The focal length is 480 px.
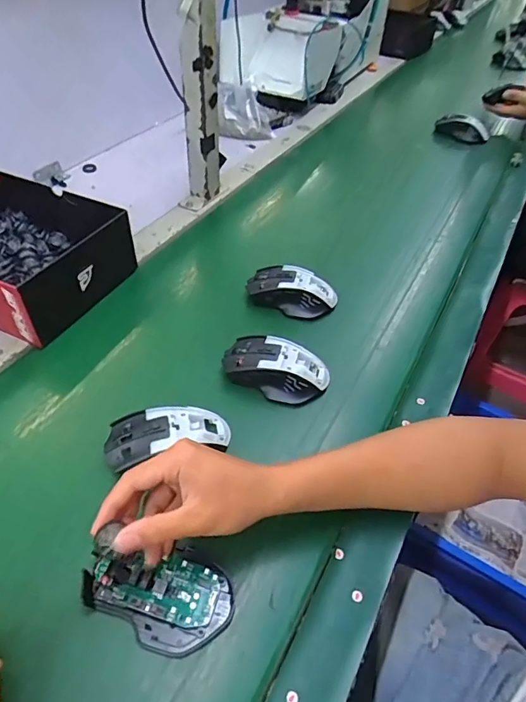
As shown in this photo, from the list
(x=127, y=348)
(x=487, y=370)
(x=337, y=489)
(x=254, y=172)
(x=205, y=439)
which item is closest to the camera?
(x=337, y=489)

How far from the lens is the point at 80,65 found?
0.930 metres

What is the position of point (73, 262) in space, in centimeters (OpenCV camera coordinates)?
(-22.2, -10.4, 55.6)

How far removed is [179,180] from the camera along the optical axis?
881 millimetres

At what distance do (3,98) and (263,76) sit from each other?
60.4 cm

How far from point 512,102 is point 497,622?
42.52 inches

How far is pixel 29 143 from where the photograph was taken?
1.078 m

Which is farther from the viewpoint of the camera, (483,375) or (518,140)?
(483,375)

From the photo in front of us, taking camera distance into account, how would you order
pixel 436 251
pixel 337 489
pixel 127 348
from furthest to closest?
pixel 436 251
pixel 127 348
pixel 337 489

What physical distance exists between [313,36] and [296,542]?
1145 mm

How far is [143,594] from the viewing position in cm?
36.5

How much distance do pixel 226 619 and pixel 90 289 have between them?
0.405m

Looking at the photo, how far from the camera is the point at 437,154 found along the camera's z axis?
3.384ft

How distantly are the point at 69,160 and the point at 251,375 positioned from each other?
87.5 cm

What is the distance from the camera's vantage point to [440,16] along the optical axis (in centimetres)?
176.5

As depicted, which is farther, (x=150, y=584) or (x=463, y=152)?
(x=463, y=152)

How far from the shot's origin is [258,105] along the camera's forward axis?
3.323ft

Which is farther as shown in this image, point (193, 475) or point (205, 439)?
point (205, 439)

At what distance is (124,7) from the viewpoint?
0.794 metres

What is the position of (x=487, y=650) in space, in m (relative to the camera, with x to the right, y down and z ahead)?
(0.230, 0.307, 0.487)

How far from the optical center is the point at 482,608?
2.958 feet

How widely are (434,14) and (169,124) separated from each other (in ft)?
4.521

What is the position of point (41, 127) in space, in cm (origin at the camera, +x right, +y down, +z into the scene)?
(-48.9, -49.4, 104.9)
